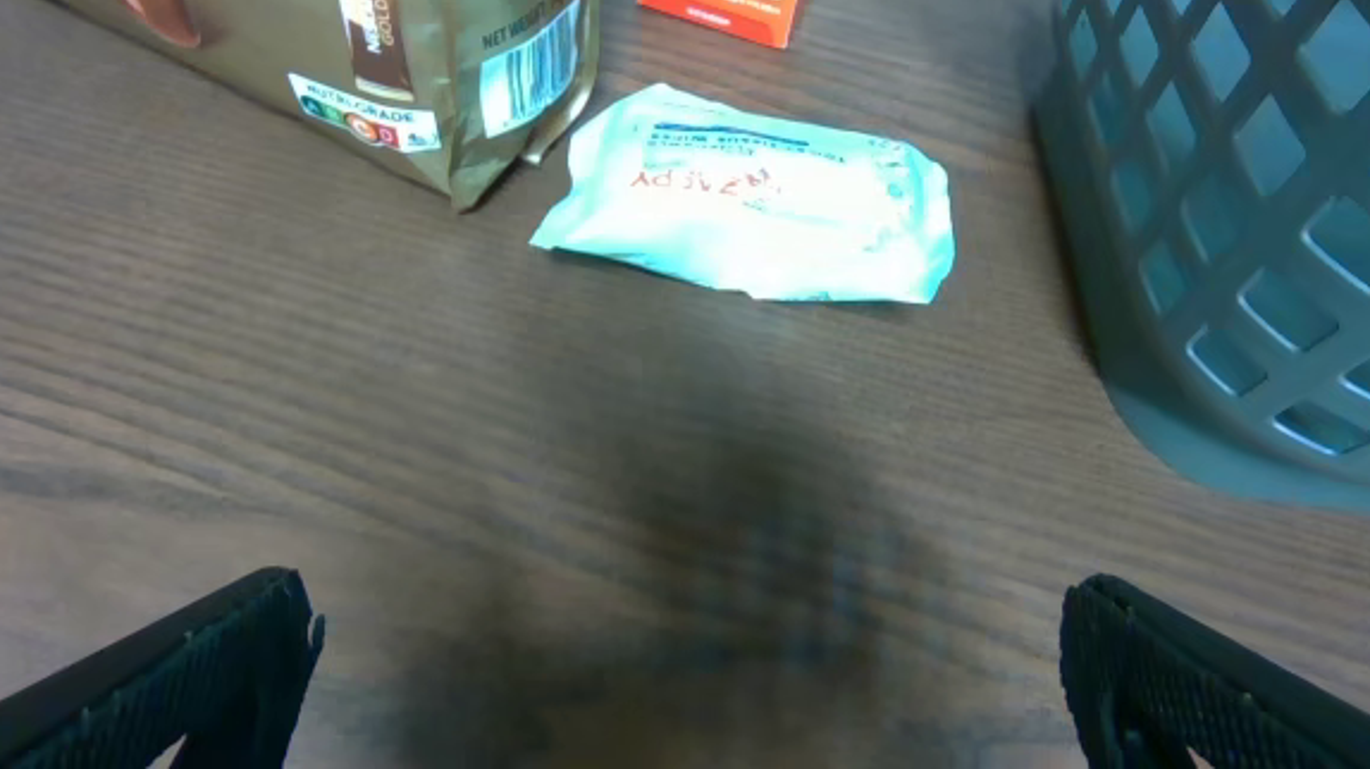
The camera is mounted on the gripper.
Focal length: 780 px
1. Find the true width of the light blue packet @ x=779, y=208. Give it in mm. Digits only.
56
